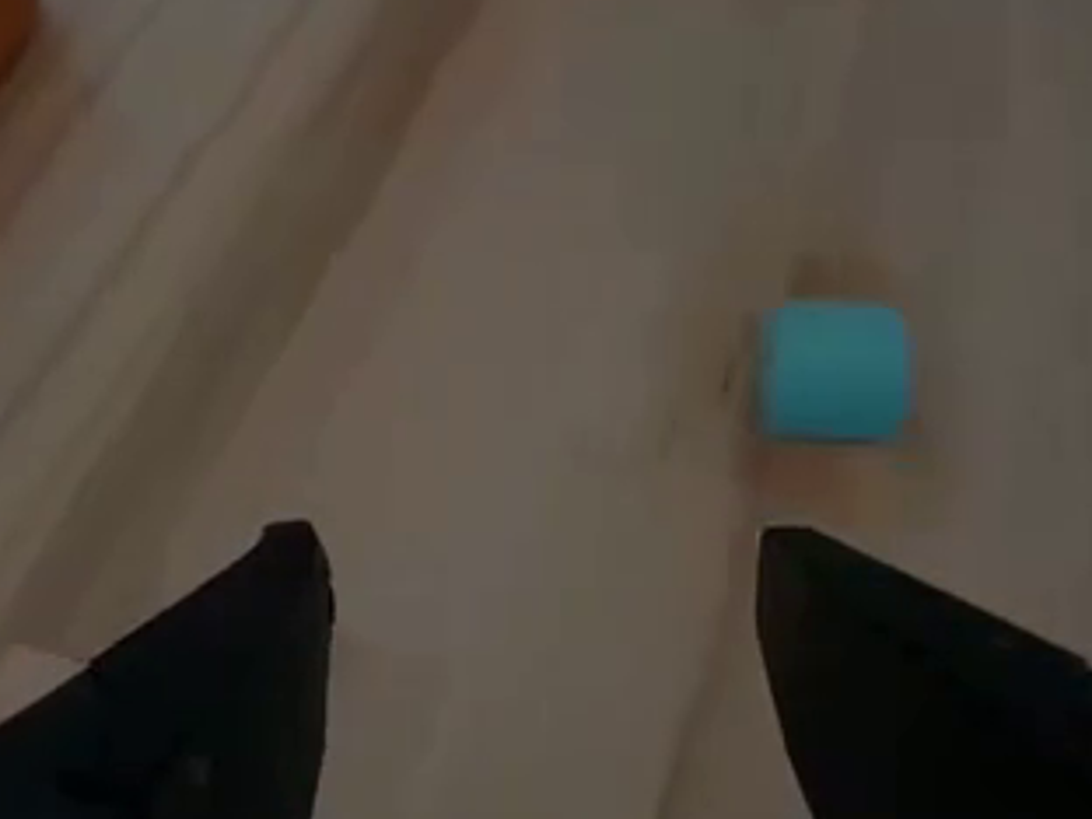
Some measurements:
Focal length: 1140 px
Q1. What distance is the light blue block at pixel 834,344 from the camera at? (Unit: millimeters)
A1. 254

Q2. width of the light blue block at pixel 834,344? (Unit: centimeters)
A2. 3.3

